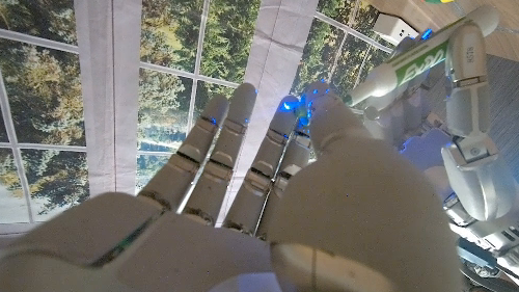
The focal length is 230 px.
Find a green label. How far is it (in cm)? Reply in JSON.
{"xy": [433, 55], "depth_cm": 15.0}
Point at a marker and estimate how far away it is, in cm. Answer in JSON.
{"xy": [389, 75], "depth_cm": 14.9}
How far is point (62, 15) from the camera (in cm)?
38.7
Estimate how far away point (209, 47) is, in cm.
50.7
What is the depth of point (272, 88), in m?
0.63
